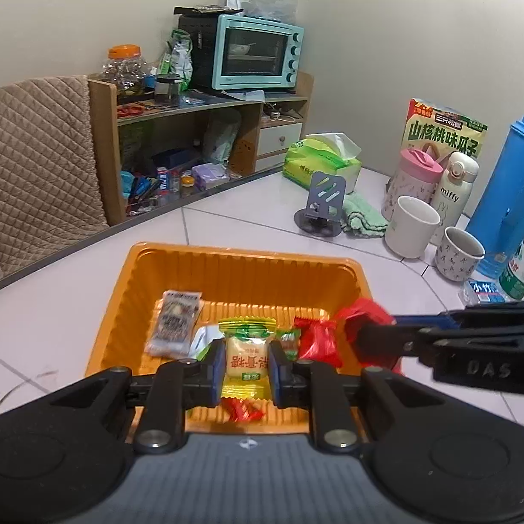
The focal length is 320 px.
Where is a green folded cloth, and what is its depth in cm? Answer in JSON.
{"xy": [365, 213], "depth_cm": 55.6}
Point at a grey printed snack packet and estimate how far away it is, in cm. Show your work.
Position in the image: (175, 328)
Endpoints: (155, 319), (193, 329)
Size in pixels = √((193 − 155)² + (329 − 319)²) = 39 px
True size ≈ 4.3 cm
Depth = focal length × true size ÷ size in pixels = 320 × 4.3 ÷ 39 = 35.3 cm
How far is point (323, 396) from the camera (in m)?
0.080
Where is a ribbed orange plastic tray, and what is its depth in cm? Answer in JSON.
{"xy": [239, 269], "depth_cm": 36.6}
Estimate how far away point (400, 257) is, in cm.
51.0
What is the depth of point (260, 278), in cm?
37.3
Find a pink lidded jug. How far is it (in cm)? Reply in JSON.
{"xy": [412, 175], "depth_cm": 52.1}
